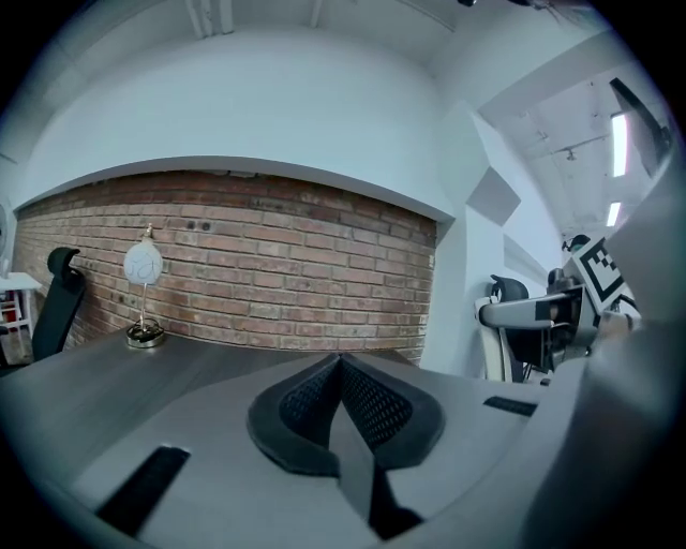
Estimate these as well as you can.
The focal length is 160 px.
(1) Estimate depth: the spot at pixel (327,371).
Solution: The spot at pixel (327,371) sits about 3.7 in away.
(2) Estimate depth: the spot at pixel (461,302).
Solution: The spot at pixel (461,302) sits about 24.4 in away.
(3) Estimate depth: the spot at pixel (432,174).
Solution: The spot at pixel (432,174) sits about 25.3 in away.
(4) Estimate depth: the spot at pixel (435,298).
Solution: The spot at pixel (435,298) sits about 30.4 in away.
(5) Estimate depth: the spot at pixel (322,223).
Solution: The spot at pixel (322,223) sits about 25.4 in away.
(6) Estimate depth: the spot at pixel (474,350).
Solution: The spot at pixel (474,350) sits about 25.2 in away.
